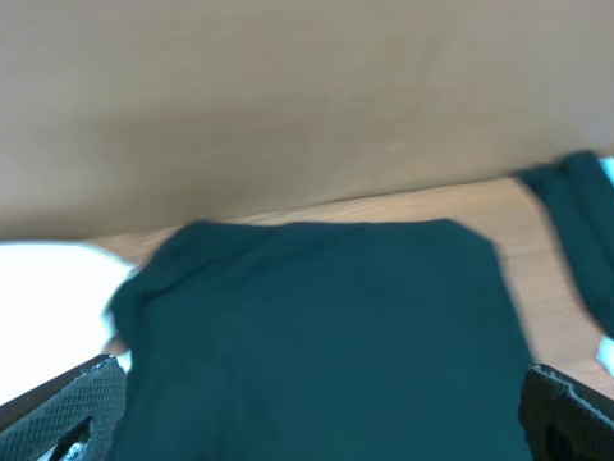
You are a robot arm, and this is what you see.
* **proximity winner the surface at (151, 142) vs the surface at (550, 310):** the surface at (151, 142)
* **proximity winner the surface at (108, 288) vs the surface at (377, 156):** the surface at (108, 288)
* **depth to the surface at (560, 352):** 64 centimeters
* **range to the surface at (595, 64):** 62 centimeters
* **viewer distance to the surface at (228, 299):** 62 centimeters
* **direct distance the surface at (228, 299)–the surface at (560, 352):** 53 centimeters
